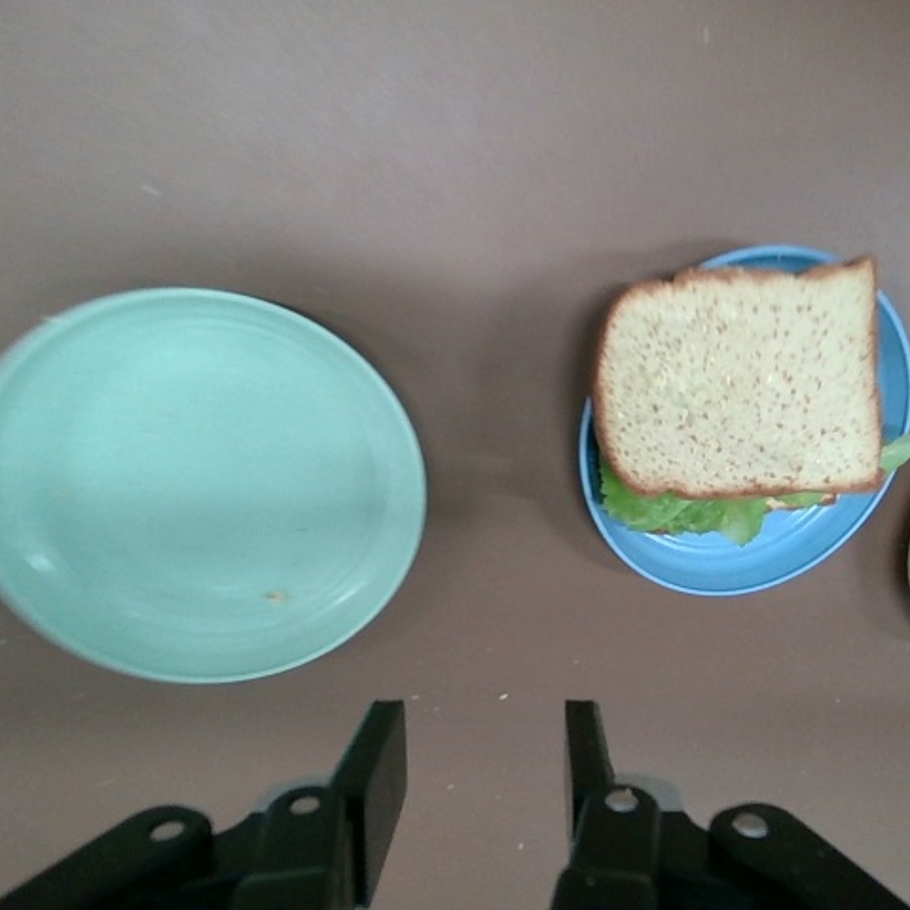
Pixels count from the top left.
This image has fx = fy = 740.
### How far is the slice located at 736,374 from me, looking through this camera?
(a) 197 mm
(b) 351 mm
b

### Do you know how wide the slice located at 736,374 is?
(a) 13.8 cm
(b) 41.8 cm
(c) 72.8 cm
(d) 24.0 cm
a

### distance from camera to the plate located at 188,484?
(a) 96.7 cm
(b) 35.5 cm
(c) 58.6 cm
b

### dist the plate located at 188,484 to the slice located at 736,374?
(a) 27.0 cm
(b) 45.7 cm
a

